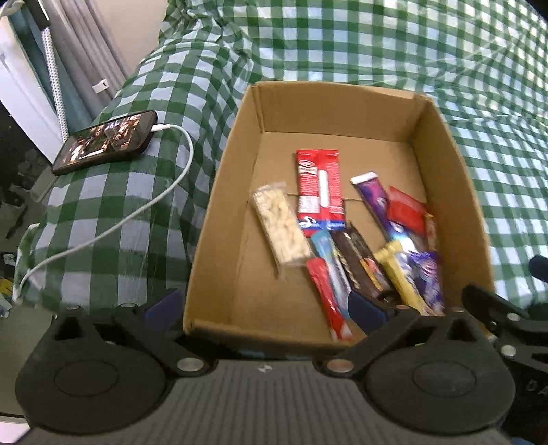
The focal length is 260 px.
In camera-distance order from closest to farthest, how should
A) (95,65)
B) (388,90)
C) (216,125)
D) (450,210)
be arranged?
(450,210)
(388,90)
(216,125)
(95,65)

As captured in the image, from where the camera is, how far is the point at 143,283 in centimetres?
22.3

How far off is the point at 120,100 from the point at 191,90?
0.116 meters

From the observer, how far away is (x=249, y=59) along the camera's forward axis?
0.477 m

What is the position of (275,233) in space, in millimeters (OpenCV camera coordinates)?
(10, 5, 291)

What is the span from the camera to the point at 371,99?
0.315 meters

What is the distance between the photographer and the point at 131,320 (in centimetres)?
7.8

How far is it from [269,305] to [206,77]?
0.378m

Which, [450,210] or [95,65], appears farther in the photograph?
[95,65]

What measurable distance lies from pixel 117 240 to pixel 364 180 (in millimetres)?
314

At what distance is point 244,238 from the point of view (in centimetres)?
32.2

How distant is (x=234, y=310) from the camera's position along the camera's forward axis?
0.281 meters

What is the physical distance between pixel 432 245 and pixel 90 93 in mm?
869

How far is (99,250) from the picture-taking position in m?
0.203

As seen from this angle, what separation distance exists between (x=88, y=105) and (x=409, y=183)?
0.831 m

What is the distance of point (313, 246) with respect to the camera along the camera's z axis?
29.8 centimetres

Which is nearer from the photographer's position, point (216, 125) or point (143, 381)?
point (143, 381)

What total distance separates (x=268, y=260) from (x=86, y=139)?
29.1 centimetres

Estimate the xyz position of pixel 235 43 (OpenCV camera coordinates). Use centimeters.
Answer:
(-7.0, -41.5, 45.7)

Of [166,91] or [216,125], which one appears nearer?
[166,91]

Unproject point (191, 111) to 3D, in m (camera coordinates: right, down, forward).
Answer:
(-0.109, -0.172, 0.334)

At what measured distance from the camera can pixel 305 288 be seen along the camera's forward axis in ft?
0.927

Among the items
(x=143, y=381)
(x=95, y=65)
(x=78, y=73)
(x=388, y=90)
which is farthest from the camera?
(x=95, y=65)
